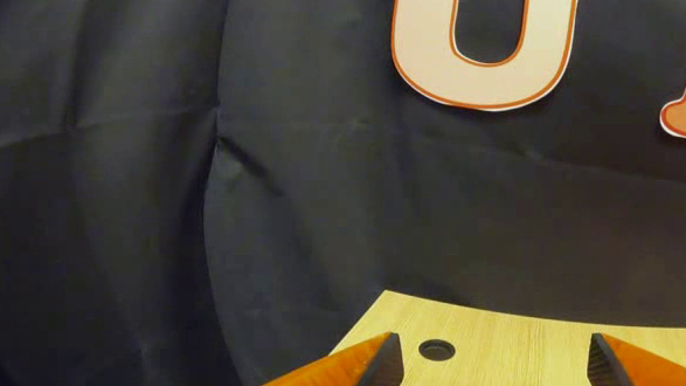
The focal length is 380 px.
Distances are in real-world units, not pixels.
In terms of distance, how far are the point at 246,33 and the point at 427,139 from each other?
38.0cm

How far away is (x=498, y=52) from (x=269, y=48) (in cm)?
37.5

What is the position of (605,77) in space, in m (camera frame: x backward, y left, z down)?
(-0.377, -0.330, -0.179)

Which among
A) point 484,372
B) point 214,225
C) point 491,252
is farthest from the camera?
point 214,225

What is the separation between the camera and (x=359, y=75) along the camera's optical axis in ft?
1.93

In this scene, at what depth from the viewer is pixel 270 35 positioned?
584mm

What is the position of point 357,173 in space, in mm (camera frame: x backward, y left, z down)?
(-637, -23, -37)

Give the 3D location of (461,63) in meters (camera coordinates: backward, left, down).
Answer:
(-0.492, -0.159, -0.214)

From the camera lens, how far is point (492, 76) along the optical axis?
471mm

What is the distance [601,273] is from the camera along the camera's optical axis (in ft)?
1.55

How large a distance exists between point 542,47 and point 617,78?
11.5 cm

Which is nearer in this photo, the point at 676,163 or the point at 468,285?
the point at 676,163

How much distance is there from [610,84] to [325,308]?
0.66 meters

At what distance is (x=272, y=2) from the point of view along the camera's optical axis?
0.57m

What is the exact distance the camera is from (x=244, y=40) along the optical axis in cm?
58.9

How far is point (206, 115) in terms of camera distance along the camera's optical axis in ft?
2.02

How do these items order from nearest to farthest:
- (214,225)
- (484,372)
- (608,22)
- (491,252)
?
1. (608,22)
2. (484,372)
3. (491,252)
4. (214,225)

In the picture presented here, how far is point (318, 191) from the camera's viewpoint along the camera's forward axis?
648 millimetres

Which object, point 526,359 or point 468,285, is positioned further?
point 468,285

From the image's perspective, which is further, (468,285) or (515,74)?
(468,285)

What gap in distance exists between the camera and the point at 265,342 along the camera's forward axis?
713mm

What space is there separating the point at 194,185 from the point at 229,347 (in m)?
0.37

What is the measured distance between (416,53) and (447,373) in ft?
1.73
